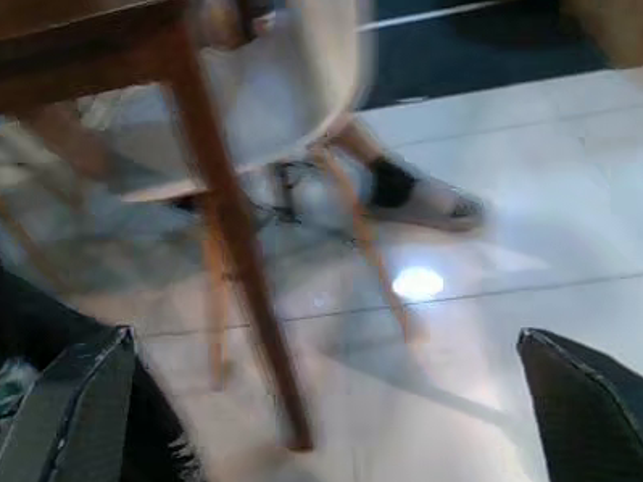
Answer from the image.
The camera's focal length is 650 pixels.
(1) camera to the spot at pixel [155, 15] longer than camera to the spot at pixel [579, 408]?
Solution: Yep.
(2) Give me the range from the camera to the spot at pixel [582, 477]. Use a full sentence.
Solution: The camera sees the spot at pixel [582, 477] at a depth of 9.1 cm.
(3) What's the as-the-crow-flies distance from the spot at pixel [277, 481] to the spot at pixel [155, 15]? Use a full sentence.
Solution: A straight line from the spot at pixel [277, 481] to the spot at pixel [155, 15] would be 67.6 cm long.
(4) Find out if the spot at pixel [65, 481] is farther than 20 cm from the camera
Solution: Nope.
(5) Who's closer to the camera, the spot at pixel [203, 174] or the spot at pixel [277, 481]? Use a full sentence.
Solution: Out of the spot at pixel [203, 174] and the spot at pixel [277, 481], closest to the camera is the spot at pixel [203, 174].
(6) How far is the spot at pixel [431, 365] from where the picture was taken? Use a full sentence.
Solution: The spot at pixel [431, 365] has a depth from the camera of 107.4 cm.
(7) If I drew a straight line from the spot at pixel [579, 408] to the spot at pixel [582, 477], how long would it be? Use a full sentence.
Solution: The spot at pixel [579, 408] and the spot at pixel [582, 477] sit about 0.9 cm from each other.
